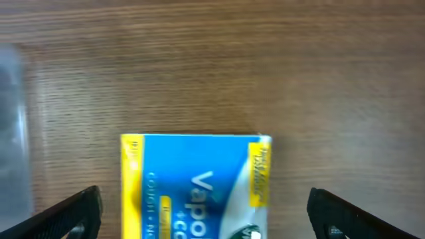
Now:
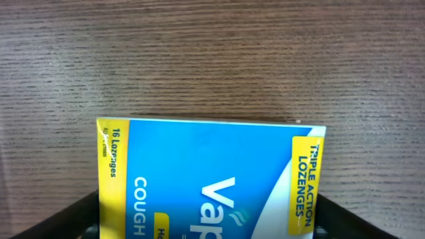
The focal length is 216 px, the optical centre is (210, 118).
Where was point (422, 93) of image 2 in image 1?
[342, 112]
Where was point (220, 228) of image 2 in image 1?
[204, 205]
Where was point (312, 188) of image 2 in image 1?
[263, 176]
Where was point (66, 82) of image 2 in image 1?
[95, 110]
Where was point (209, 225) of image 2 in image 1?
[197, 203]
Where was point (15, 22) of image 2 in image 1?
[60, 70]
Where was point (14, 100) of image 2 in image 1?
[56, 124]
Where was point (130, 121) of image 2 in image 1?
[144, 136]
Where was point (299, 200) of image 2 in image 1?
[255, 184]
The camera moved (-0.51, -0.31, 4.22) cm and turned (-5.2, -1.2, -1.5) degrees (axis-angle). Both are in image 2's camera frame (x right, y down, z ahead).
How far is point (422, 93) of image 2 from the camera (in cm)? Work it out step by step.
In image 1: (342, 112)
Lens distortion: small
With the camera's turn undone = (342, 112) rotated by (5.2, 1.2, 1.5) degrees = (349, 96)
Disparity in x = 349 - 422 = -73 px
Pixels from centre = 349 - 210 = 139 px
Depth = (focal length · move right - pixels from centre · move ahead) / disparity = (216 · (-0.51) - 139 · 4.22) / (-73) = (-110.16 - 586.58) / (-73) = -696.74 / (-73) = 9.5 cm
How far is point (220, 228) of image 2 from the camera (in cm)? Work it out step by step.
In image 1: (204, 205)
Lens distortion: small
With the camera's turn undone = (204, 205) rotated by (5.2, 1.2, 1.5) degrees = (207, 183)
Disparity in y = 183 - 228 = -45 px
Pixels from centre = 183 - 118 = 65 px
Depth = (focal length · move down - pixels from centre · move ahead) / disparity = (216 · (-0.31) - 65 · 4.22) / (-45) = (-66.96 - 274.3) / (-45) = -341.26 / (-45) = 7.6 cm
